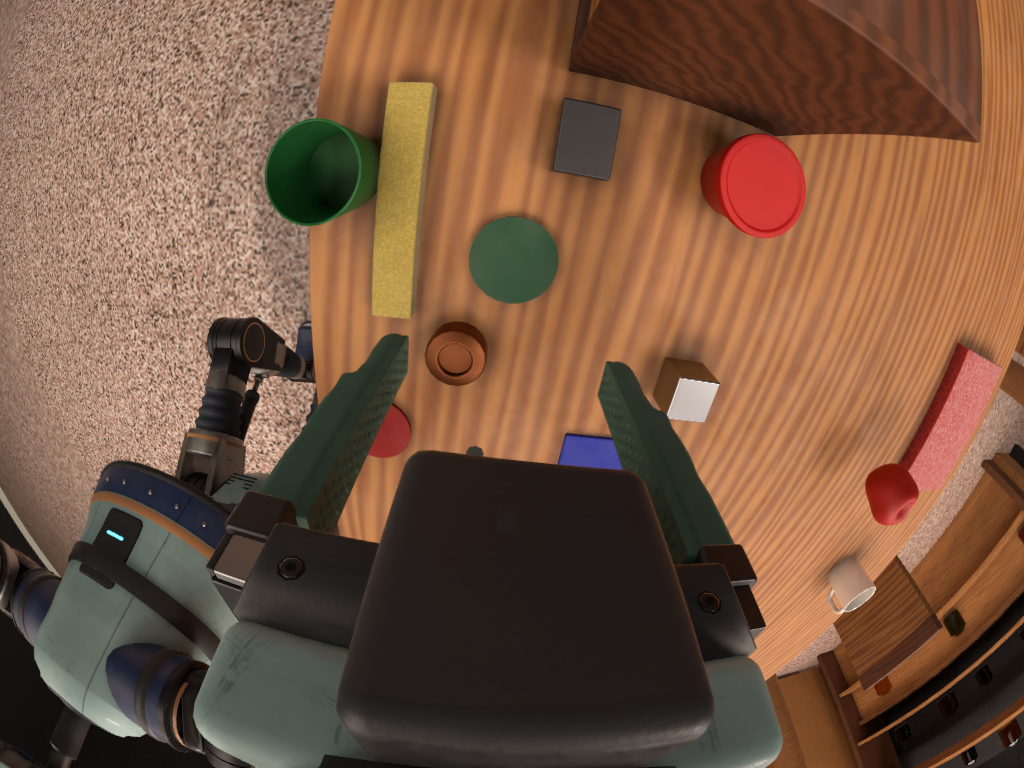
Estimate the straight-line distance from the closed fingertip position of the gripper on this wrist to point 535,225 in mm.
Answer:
196

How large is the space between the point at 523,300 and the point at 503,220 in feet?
0.23

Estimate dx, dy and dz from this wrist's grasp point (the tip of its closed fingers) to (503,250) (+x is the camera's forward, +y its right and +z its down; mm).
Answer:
(161, -5, -104)

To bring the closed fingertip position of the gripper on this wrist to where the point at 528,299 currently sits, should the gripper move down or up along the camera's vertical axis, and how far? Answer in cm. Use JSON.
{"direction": "up", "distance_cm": 6.6}

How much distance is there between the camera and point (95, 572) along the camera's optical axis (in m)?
0.26

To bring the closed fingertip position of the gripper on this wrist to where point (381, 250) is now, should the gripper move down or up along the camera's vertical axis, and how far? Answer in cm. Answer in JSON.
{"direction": "up", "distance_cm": 10.2}

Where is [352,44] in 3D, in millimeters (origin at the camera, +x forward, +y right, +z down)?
(245, -135, -287)

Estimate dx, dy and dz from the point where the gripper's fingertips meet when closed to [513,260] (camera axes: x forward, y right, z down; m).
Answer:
(0.165, 0.004, -0.096)

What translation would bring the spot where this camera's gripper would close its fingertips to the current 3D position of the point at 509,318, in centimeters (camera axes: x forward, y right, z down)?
(19.7, 0.0, -5.1)

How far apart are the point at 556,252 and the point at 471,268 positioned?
7.3cm

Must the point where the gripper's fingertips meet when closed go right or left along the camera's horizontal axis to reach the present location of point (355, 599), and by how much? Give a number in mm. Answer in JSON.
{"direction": "left", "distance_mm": 20}

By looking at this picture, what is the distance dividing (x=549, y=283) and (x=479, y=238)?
7.1 cm

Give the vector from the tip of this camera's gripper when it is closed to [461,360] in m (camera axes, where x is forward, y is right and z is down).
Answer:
(0.195, -0.043, -0.013)

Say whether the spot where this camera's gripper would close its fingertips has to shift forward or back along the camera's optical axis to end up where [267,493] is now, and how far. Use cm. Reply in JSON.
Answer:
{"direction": "back", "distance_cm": 9.2}

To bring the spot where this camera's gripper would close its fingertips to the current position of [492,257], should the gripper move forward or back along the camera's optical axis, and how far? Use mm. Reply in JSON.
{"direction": "forward", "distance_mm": 164}

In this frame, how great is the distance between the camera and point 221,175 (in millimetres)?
939

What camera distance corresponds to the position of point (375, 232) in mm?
307

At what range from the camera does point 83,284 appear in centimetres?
105.7

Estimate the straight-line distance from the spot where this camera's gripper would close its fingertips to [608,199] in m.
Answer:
0.22

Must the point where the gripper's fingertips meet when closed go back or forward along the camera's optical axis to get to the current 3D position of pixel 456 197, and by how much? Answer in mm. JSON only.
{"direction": "forward", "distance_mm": 146}
